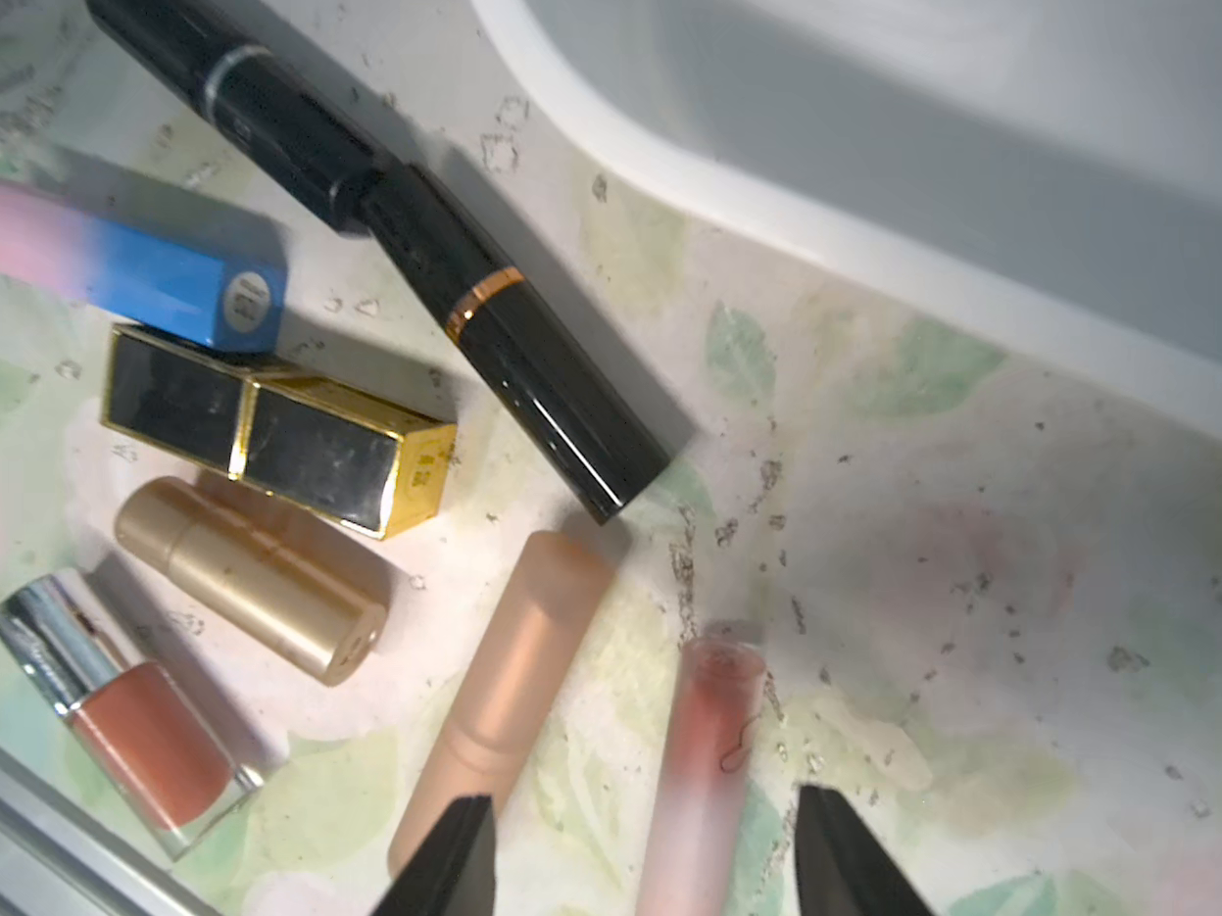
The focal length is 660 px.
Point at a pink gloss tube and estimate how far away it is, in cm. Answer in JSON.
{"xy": [696, 781], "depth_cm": 13.6}
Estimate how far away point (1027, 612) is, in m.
0.14
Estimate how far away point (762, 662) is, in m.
0.14
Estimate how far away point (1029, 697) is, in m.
0.14
